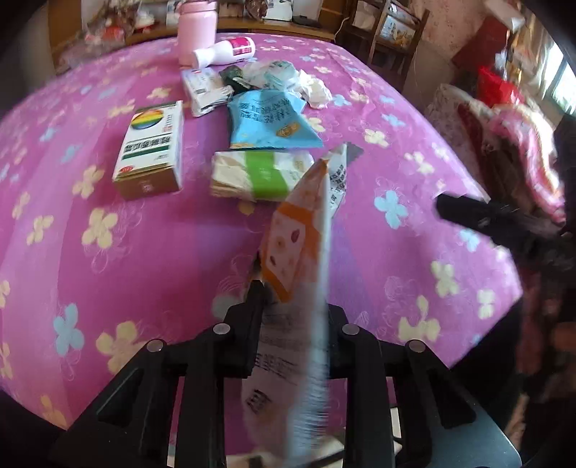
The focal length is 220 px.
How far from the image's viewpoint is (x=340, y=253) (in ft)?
0.507

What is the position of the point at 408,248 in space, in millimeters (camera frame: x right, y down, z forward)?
(105, 12, 169)

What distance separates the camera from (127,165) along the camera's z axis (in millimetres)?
126

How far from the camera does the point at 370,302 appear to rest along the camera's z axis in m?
0.140

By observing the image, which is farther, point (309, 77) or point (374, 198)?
point (309, 77)

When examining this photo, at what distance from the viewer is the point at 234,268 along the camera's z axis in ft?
0.445

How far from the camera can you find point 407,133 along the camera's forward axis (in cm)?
27.7

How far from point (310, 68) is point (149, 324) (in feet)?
1.501

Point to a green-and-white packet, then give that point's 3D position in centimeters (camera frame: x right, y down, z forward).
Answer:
(262,175), at (-1.5, -4.0, 14.5)

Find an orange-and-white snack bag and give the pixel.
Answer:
[302, 245]

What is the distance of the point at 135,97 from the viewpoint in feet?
0.706

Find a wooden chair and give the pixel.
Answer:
(389, 39)

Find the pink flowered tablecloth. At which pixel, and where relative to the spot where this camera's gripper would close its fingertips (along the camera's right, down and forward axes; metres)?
(143, 259), offset (-0.093, -0.019, -0.006)

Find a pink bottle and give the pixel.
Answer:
(197, 30)

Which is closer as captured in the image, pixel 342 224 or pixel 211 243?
pixel 211 243

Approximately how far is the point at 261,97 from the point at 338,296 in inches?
8.21

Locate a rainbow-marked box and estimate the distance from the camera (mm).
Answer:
(151, 147), 138 mm

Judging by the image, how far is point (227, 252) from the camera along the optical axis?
139 mm

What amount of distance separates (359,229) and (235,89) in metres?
0.203

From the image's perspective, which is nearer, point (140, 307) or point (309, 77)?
point (140, 307)

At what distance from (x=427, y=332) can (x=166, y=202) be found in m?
0.224

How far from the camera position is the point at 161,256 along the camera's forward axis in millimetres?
129

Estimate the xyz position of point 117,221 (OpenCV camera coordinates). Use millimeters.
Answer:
(-127, -10, 132)
